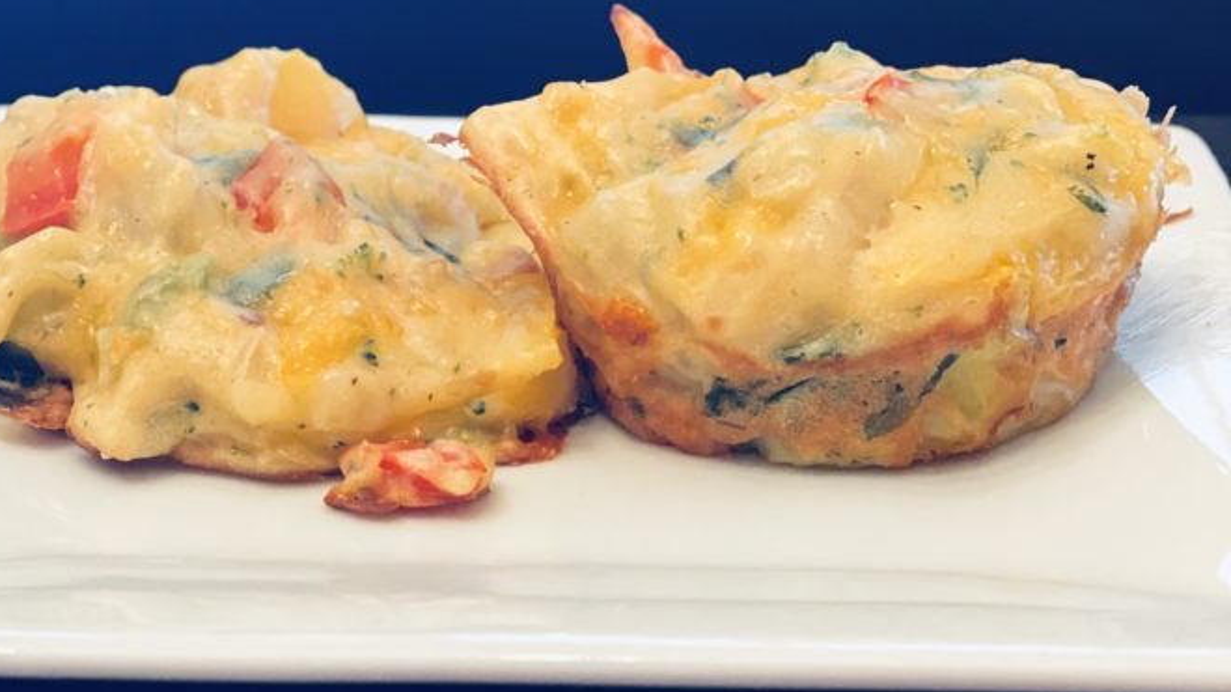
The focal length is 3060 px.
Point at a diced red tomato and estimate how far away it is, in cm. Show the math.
Position in the image: (409, 476)
Edge pixels: (331, 489), (493, 469)
Size in the image = √((493 - 331)² + (489 - 469)²) = 163 px
Physical size ≈ 1.7 cm
Distance from the camera = focal length · physical size / size in the image = 3060 · 1.7 / 163 = 31.9 cm
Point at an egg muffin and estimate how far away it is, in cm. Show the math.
Position in the image: (834, 247)
Edge pixels: (513, 213), (1138, 258)
Size in the image = √((1138 - 513)² + (258 - 213)²) = 627 px
Physical size ≈ 6.6 cm
Distance from the camera = focal length · physical size / size in the image = 3060 · 6.6 / 627 = 32.2 cm
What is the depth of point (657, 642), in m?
0.282
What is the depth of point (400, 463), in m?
0.317
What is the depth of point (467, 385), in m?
0.328
